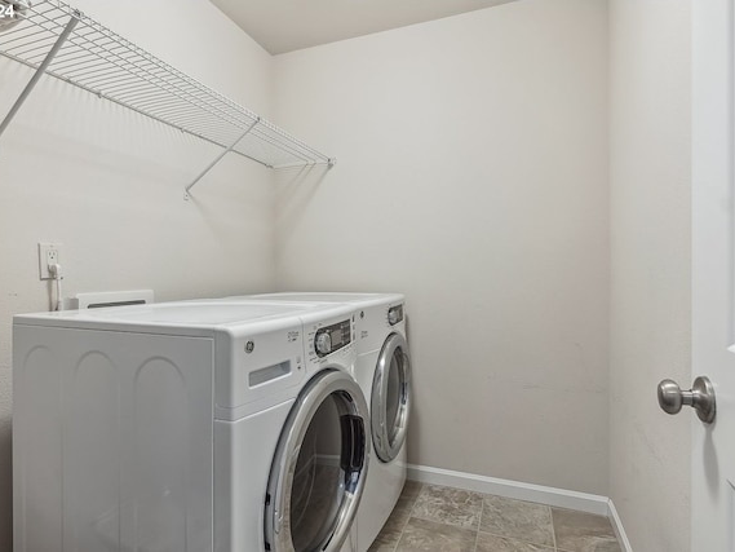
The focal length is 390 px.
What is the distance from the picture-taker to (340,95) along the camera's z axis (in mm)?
2262

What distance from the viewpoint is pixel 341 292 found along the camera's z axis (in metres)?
2.22

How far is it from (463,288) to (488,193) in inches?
19.9

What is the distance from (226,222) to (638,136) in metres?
1.83

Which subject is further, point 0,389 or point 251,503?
point 0,389

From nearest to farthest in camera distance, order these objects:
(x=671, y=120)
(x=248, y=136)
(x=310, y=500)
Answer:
(x=671, y=120) → (x=310, y=500) → (x=248, y=136)

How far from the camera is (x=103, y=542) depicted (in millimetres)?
917

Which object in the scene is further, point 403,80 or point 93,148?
point 403,80

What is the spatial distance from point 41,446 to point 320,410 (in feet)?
2.43

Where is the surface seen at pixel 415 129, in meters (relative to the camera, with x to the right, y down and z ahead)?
(0.26, -0.80, 2.10)

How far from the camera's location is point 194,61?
5.90 feet

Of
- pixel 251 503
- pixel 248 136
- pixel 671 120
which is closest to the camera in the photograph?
pixel 251 503

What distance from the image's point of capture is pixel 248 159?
7.21 ft

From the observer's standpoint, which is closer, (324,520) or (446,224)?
(324,520)

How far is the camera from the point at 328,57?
2289 mm

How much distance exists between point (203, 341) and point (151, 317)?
0.99ft

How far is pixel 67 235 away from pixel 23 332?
1.34 ft

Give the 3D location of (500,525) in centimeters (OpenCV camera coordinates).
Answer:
(59, 111, 171)

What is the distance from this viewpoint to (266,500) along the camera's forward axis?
2.85ft

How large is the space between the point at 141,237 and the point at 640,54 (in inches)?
76.5

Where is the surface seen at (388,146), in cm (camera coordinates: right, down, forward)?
(12, -72, 216)

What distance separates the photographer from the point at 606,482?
1.80m

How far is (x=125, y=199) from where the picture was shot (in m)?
1.50
